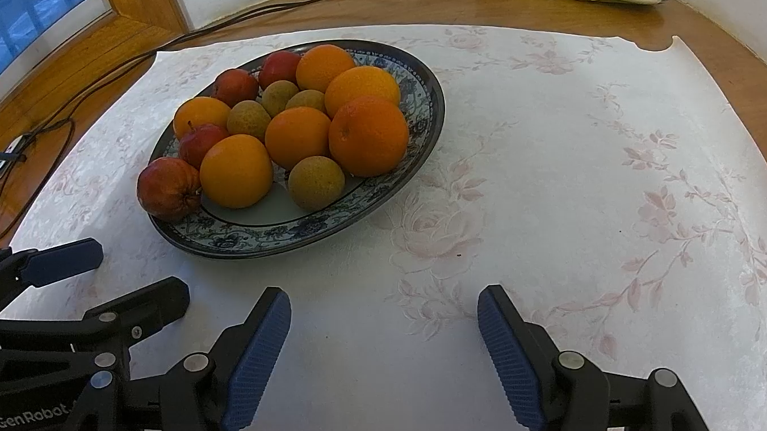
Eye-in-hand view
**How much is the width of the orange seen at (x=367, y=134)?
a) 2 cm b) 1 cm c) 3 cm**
c) 3 cm

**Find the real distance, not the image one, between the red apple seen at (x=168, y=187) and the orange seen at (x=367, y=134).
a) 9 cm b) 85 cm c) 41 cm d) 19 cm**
a) 9 cm

